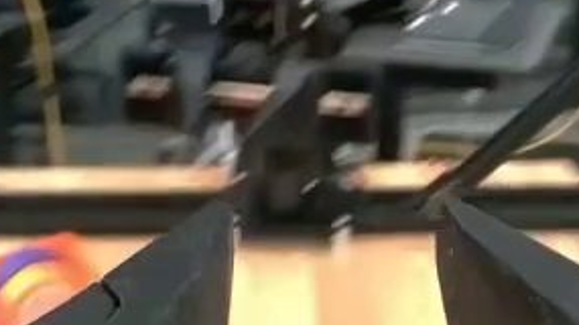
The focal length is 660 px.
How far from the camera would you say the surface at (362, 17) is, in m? 1.348 metres.
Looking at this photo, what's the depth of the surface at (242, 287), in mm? 587 millimetres.
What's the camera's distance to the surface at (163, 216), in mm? 681 millimetres.
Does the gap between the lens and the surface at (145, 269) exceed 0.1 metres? No.
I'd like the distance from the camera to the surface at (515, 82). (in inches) 41.1 inches.
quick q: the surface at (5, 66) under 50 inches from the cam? No.
